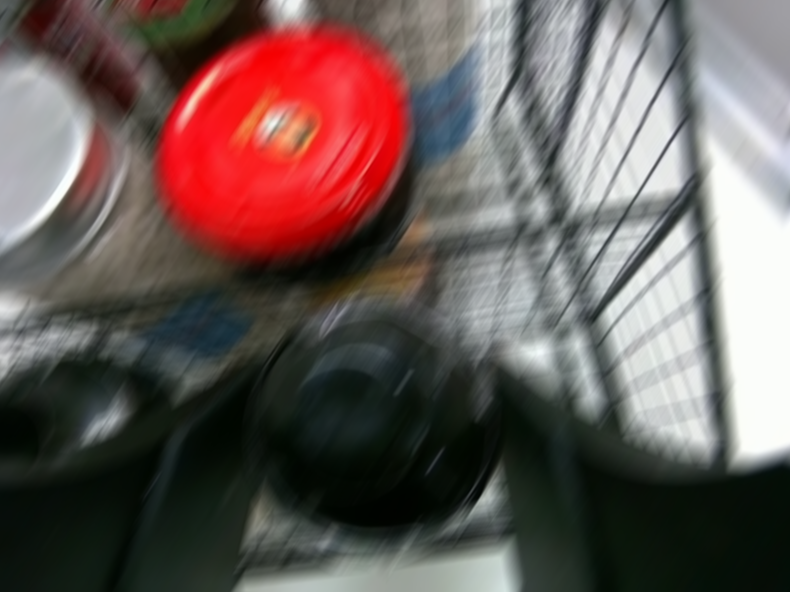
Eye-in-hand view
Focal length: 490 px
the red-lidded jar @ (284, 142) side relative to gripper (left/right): Left.
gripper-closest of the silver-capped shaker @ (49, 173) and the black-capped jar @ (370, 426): The black-capped jar.
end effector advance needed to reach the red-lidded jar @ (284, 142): 23 millimeters.
